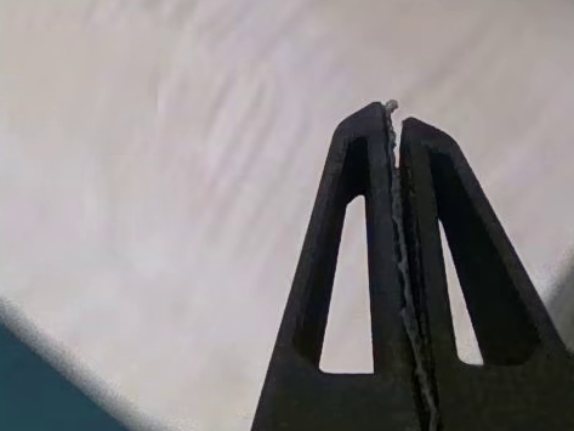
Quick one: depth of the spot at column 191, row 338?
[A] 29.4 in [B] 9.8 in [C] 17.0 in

C

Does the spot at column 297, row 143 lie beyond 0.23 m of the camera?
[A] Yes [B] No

A

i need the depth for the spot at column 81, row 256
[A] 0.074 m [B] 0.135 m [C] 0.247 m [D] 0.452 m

D

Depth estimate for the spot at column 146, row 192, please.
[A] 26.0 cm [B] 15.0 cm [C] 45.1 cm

C

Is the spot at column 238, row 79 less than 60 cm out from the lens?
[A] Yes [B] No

A

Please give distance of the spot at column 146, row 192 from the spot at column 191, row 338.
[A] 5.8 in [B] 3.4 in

B

